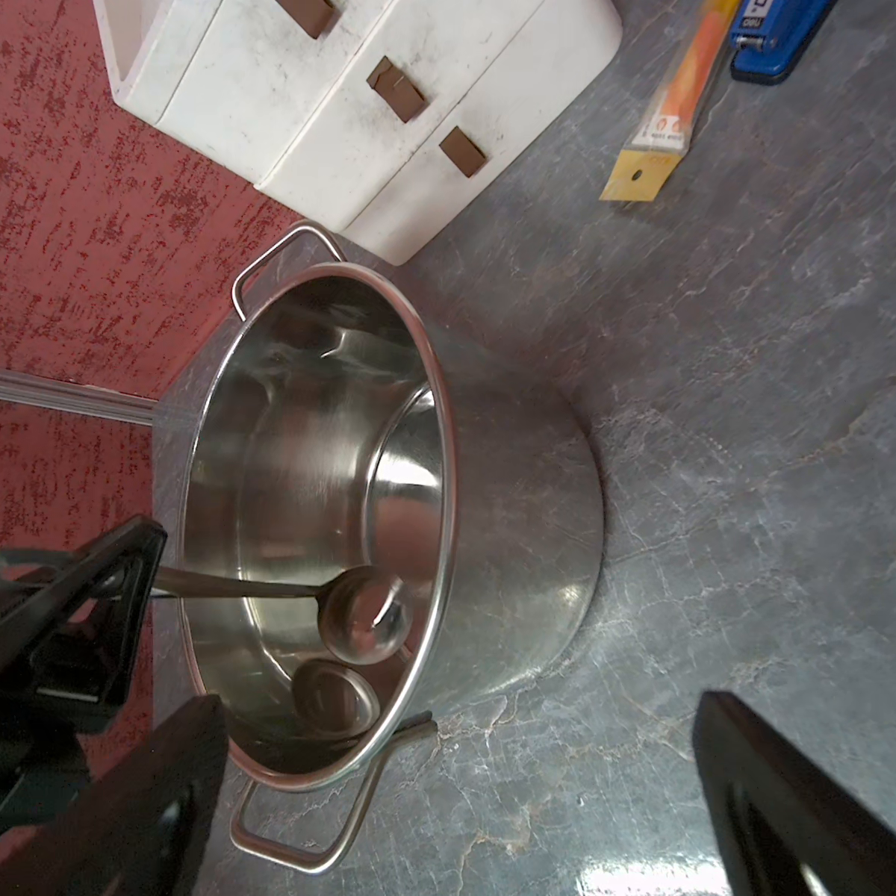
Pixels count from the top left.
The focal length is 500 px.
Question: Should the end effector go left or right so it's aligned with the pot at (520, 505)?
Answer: Right.

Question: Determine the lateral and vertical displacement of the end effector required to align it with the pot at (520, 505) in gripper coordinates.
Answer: Right by 30 mm, down by 46 mm.

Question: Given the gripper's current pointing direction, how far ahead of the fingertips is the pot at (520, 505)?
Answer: Roughly 141 mm.

